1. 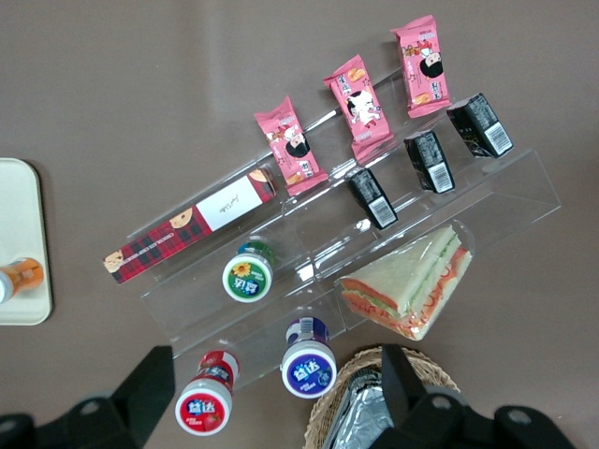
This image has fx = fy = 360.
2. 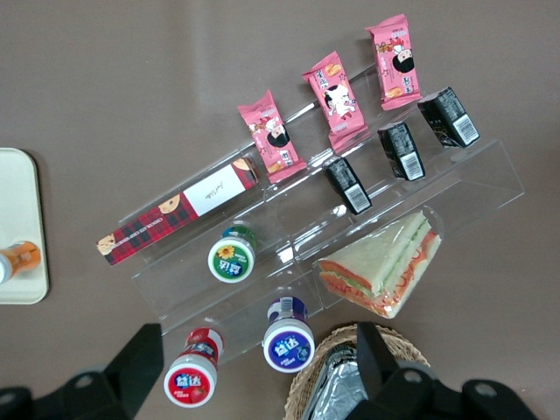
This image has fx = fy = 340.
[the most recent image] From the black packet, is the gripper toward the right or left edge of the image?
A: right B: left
B
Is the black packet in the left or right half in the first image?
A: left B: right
B
